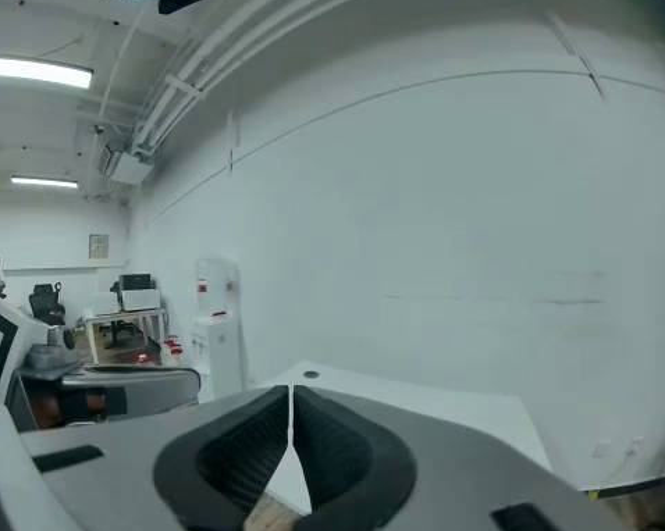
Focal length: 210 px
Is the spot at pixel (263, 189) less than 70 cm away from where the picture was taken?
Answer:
Nope.
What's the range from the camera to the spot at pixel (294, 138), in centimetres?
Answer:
129.4 cm.
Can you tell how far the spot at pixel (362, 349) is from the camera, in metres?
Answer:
1.056 m.
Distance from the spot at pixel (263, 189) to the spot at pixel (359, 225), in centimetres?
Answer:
78.3 cm.
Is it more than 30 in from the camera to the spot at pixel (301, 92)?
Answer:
Yep.
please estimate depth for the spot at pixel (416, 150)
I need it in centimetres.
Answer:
95.4 cm.
